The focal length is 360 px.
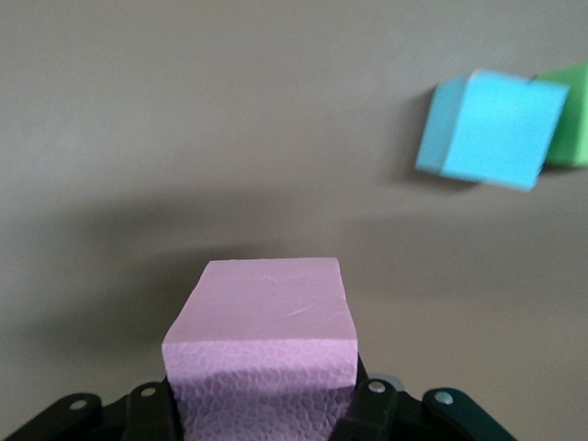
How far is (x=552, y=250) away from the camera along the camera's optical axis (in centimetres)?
28.7

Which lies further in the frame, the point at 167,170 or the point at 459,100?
the point at 167,170

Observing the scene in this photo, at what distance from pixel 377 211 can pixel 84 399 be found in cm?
22.9

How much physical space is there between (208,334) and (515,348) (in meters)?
0.30

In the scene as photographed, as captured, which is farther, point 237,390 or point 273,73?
point 273,73

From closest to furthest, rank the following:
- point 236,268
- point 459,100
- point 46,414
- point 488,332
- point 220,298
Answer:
1. point 46,414
2. point 220,298
3. point 236,268
4. point 459,100
5. point 488,332

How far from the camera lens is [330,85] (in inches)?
10.49

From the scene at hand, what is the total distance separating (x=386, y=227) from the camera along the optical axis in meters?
0.29

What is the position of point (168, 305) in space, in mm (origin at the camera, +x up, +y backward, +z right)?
(-73, -311, -112)

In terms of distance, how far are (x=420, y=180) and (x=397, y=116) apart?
0.05m

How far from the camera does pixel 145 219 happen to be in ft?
0.97

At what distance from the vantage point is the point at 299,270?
0.15 meters

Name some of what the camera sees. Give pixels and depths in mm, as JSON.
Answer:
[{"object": "pink block", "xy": [261, 340], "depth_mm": 107}, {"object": "light blue cube", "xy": [491, 129], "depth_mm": 213}, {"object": "green block", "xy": [570, 116], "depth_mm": 219}]

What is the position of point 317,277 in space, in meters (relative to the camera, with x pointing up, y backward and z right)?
(-0.023, -0.147, 0.009)

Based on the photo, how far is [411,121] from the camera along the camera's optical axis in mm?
268

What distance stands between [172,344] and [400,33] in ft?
0.84

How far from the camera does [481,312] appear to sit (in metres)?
0.30

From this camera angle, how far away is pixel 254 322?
11.7 cm
